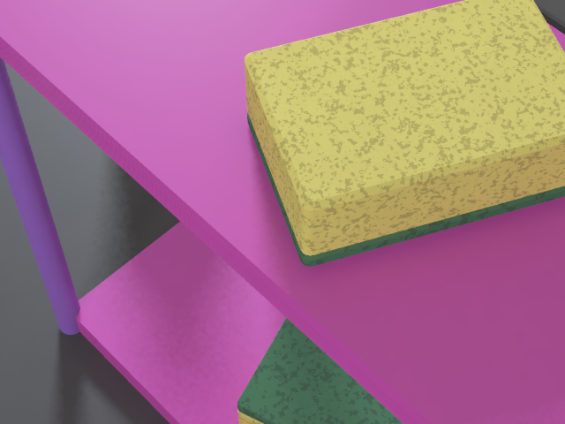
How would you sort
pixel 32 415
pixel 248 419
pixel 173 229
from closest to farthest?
1. pixel 248 419
2. pixel 32 415
3. pixel 173 229

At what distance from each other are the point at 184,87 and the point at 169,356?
240mm

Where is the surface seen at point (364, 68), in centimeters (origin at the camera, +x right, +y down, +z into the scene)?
(2.7, -4.7, 38.5)

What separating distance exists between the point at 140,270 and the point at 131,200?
62mm

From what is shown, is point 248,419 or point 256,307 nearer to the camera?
point 248,419

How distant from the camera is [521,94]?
0.378 m

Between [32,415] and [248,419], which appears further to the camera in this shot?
[32,415]

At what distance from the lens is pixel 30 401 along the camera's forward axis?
63.6cm

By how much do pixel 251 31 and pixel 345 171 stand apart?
103 millimetres

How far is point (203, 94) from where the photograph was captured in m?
0.426

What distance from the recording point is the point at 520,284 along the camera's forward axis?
38.1cm

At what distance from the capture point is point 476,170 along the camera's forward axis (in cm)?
36.7

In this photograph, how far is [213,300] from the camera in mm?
651

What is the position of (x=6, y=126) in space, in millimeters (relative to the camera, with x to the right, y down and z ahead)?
(-118, -36, 501)

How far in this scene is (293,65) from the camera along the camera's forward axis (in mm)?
386

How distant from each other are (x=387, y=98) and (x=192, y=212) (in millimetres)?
78

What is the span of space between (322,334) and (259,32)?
0.127 meters

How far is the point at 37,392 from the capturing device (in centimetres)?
63.9

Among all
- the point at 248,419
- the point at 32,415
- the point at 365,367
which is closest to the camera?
the point at 365,367

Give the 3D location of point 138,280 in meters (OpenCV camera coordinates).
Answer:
(-0.081, 0.038, 0.659)

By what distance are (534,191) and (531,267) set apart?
0.083ft

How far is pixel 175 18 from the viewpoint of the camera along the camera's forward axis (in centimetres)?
44.6
